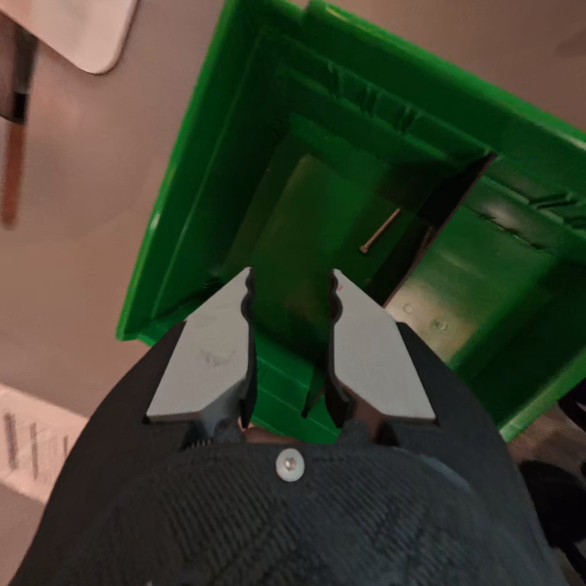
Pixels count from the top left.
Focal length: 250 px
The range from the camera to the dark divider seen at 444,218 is 13.8 cm.
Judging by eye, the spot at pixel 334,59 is 12.5 cm from the camera.
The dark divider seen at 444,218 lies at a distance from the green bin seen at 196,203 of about 15.2 cm.
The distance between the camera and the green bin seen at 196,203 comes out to 16.2 cm.
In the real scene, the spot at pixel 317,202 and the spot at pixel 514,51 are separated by 16.4 cm, point to point.
